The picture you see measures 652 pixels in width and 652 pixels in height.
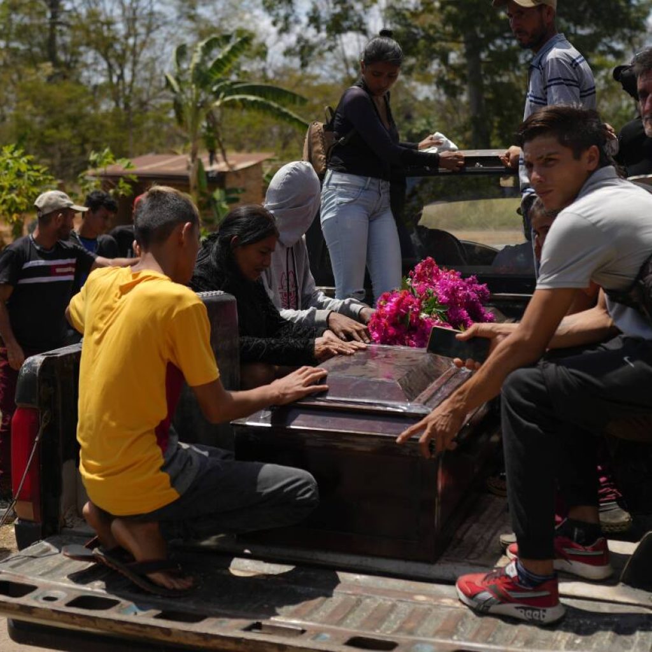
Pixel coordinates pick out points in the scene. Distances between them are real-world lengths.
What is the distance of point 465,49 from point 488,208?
20383mm

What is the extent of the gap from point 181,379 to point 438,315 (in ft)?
4.56

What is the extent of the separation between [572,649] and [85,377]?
1.60 metres

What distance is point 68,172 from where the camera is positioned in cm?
3381

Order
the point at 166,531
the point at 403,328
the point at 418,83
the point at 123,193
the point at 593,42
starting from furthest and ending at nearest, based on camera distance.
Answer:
the point at 418,83 → the point at 593,42 → the point at 123,193 → the point at 403,328 → the point at 166,531

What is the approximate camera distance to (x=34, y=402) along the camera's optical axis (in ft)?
10.7

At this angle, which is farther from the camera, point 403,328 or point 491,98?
point 491,98

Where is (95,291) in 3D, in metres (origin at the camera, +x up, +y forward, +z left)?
(0.11, 3.22, 0.72)

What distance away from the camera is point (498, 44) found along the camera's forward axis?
79.5 ft

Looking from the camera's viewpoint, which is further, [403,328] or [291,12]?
[291,12]

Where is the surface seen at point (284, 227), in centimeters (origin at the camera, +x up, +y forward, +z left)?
(47, 488, 20)

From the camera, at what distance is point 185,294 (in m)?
2.98

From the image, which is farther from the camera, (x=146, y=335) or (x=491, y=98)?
(x=491, y=98)

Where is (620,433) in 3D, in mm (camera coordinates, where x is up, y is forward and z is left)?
(-315, 2992, -860)

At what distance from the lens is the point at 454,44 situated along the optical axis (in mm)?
26266

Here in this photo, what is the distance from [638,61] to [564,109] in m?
1.15

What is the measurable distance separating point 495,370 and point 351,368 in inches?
29.0

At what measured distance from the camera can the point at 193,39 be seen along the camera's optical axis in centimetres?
4009

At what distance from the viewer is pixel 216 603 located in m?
2.88

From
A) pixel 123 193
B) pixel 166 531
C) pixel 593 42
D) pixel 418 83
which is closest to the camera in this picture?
pixel 166 531

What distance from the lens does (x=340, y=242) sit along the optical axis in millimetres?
5238

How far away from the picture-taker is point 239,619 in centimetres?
276

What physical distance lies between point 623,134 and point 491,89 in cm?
2115
